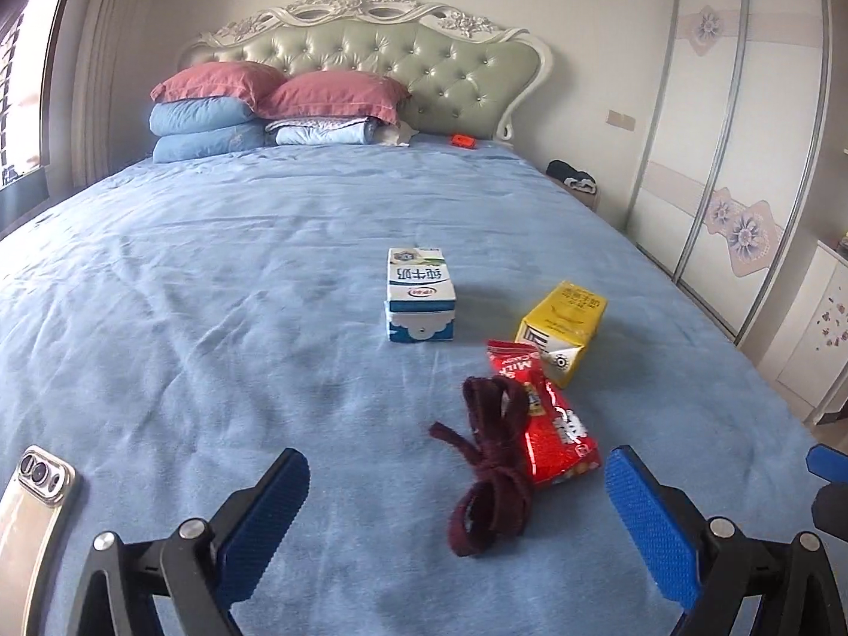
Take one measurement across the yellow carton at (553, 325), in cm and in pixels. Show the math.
Physical size ~ 5.0 cm
Opposite edges: (528, 312), (588, 345)
Apparent size = sqrt((588 - 528)**2 + (345 - 312)**2) = 68 px
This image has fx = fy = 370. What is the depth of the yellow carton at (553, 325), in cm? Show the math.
Distance = focal length * physical size / apparent size = 370 * 5.0 / 68 = 27.2 cm
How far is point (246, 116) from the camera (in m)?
1.102
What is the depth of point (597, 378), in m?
0.285
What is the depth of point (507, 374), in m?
0.239
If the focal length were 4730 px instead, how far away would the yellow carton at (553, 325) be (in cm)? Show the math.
Distance = focal length * physical size / apparent size = 4730 * 5.0 / 68 = 347.8 cm
